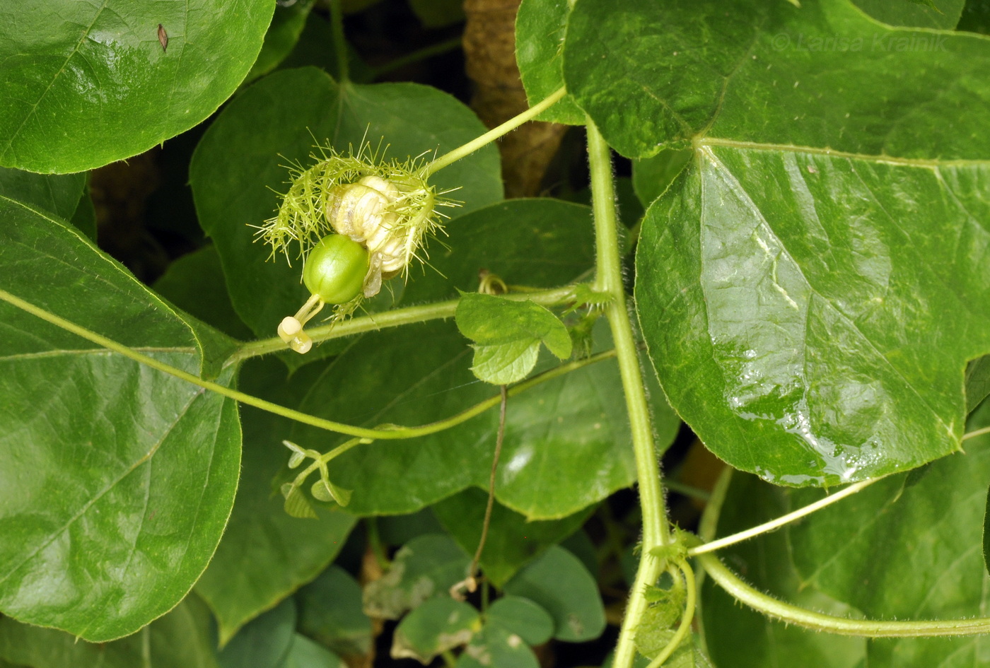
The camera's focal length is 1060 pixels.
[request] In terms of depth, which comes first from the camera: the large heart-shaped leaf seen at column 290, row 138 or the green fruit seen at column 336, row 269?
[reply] the green fruit
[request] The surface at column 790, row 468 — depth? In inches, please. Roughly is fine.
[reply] about 6 inches
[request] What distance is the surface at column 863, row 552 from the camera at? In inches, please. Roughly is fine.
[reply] about 9 inches
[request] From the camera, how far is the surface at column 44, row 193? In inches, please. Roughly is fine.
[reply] about 7 inches
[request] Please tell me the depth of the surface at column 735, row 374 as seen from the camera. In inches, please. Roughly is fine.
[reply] about 6 inches
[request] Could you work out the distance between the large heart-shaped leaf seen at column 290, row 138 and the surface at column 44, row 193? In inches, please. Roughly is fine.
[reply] about 2 inches
